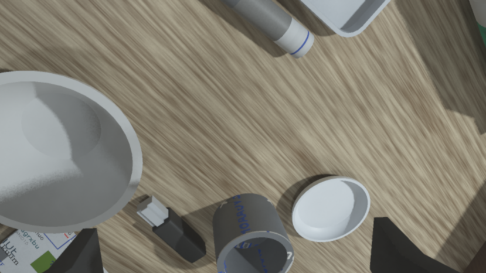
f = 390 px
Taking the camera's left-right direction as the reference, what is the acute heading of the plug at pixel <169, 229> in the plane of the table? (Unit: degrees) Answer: Around 57 deg
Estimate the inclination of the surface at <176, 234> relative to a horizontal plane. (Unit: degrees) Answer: Around 1 deg
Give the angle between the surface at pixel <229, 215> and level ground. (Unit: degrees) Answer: Around 88 deg
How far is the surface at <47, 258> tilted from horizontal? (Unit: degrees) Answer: Around 24 deg
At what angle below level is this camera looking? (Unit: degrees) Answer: Around 59 deg
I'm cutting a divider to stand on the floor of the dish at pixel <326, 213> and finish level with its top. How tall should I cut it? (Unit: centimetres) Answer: Around 0.7 cm
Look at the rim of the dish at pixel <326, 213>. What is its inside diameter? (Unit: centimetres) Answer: Around 4.9 cm
